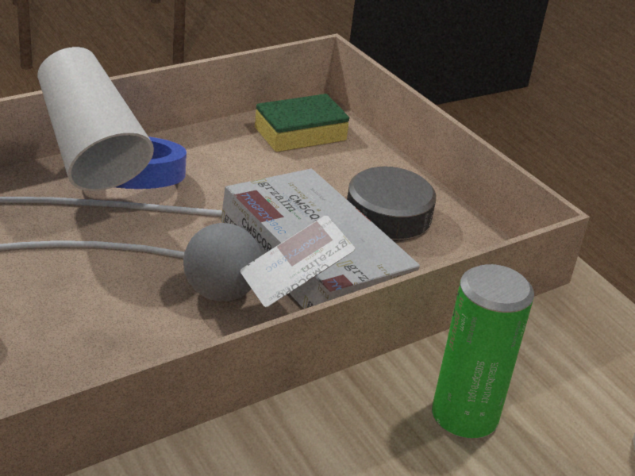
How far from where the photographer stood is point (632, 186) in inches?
100.19

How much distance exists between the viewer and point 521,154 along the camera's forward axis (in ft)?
8.580

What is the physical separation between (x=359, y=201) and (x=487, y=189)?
13.5 cm

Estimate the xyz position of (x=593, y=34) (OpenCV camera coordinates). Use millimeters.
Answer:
(822, -606, 3244)

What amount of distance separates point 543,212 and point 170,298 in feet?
1.159

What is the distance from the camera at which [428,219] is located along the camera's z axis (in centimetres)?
103.8

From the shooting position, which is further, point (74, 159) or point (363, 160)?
point (363, 160)

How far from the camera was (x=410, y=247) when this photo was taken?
3.373ft

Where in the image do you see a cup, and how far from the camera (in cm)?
(91,121), 93.3 cm

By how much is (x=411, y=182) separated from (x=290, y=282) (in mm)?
240

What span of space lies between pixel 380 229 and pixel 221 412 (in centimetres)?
27.7

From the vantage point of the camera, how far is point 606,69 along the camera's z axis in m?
3.054

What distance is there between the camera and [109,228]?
100.4cm

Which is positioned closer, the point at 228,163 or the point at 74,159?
the point at 74,159

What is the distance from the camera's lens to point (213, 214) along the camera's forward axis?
1034 mm

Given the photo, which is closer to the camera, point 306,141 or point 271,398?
point 271,398

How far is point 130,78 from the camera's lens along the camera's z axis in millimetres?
1097

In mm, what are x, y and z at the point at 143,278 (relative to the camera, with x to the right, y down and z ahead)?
(-152, 36, 948)

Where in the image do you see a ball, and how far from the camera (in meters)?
(220, 261), 0.891 meters
